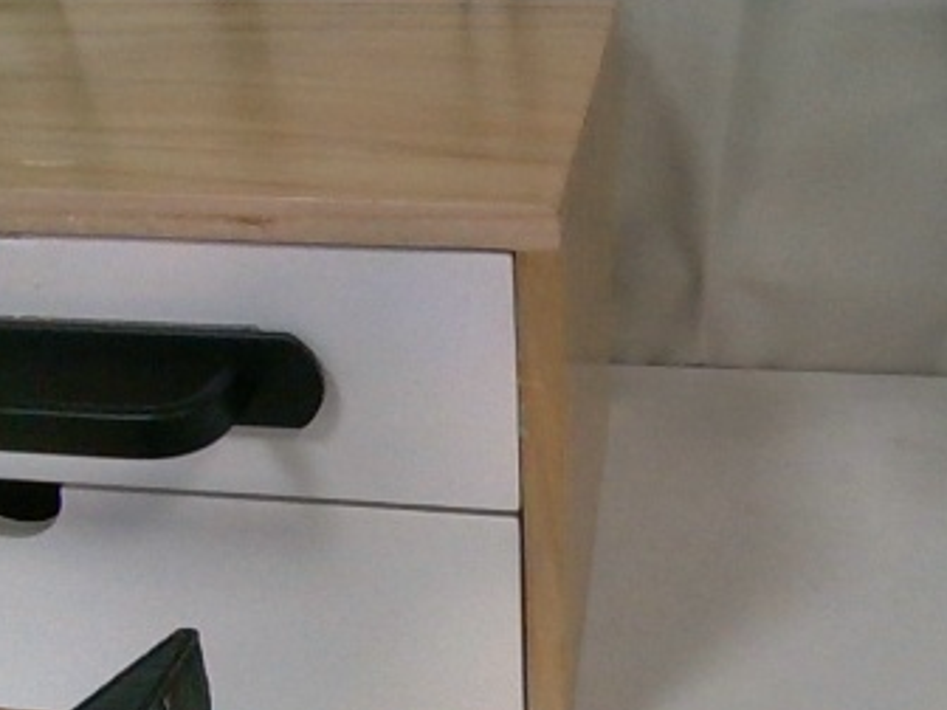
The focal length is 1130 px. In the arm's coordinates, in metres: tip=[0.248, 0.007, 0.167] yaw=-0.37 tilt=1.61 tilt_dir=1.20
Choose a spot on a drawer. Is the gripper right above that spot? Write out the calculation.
Drawer: pixel (401, 362)
Going straight down, the gripper lands: below the picture
Offset right in the picture ~ -0.050 m
Offset up in the picture ~ 0.188 m
Picture right, in the arm's axes = (cos(yaw), sin(yaw)) = (cos(-0.37), sin(-0.37)) = (0.932, -0.362)
Picture up, in the arm's axes = (-sin(yaw), cos(yaw)) = (0.362, 0.932)
Move = offset right * picture right + offset up * picture up = -0.050 * (0.932, -0.362) + 0.188 * (0.362, 0.932) = (0.021, 0.193) m
Target = tip + move = (0.248, 0.007) + (0.021, 0.193) = (0.269, 0.200) m
Length of the move = sqrt(0.021**2 + 0.193**2) = 0.194 m
Lined up (within 0.02 m)? 0.194 >= 0.02, so no
